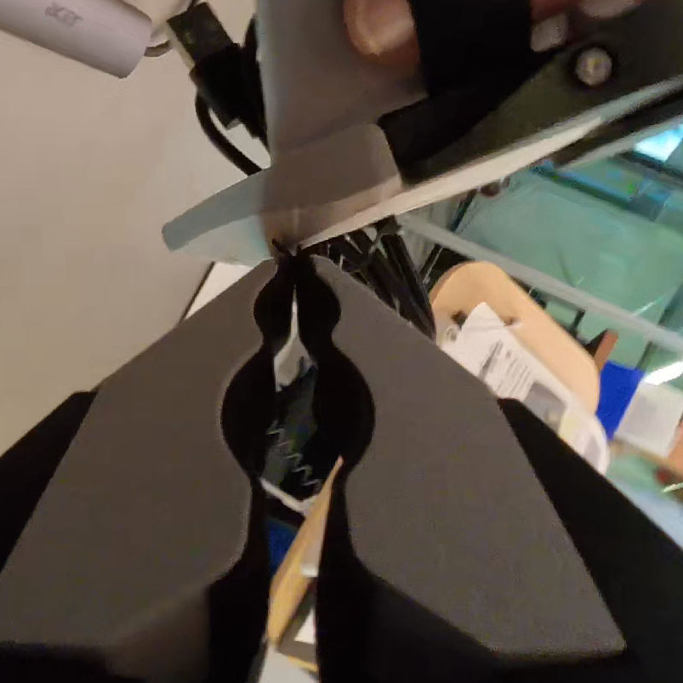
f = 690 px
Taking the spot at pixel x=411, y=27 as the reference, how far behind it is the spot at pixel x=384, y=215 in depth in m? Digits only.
0.023
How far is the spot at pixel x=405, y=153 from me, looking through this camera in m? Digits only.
0.131
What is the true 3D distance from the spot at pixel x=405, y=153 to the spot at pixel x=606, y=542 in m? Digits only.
0.081
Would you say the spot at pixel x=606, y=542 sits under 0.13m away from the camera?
Yes.
